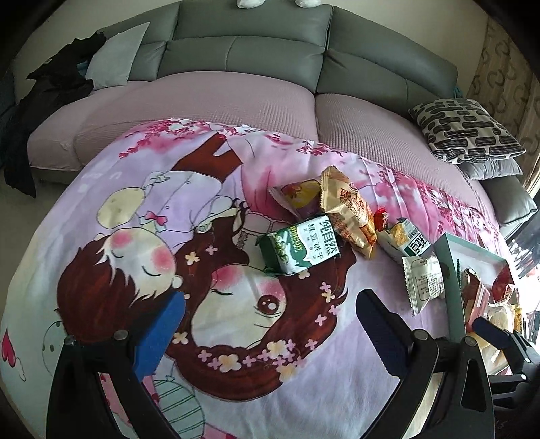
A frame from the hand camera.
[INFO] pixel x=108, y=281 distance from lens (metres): 0.148
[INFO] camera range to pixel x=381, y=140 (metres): 0.421
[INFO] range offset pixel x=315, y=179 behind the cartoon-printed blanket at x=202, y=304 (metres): 0.065
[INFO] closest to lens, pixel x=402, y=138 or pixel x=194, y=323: pixel x=194, y=323
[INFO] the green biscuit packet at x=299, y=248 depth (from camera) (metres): 0.175
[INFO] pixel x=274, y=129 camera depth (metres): 0.384
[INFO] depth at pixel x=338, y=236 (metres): 0.225
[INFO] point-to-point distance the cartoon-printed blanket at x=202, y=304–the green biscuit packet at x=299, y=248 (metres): 0.096
